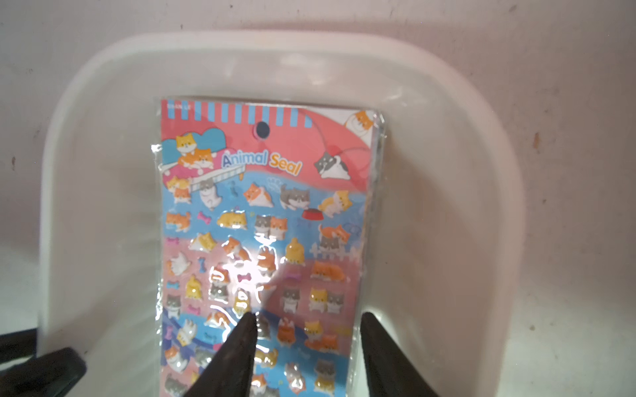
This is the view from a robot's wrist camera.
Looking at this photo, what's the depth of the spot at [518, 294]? I'd estimate 0.12 m.
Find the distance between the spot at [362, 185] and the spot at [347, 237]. Roughly 0.02 m in a straight line.
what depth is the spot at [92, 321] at 0.11 m from the camera.
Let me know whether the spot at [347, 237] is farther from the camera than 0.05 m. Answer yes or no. Yes
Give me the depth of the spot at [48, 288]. 0.10 m, roughly.
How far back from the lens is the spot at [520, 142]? The depth is 0.11 m.
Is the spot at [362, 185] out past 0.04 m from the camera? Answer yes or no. Yes
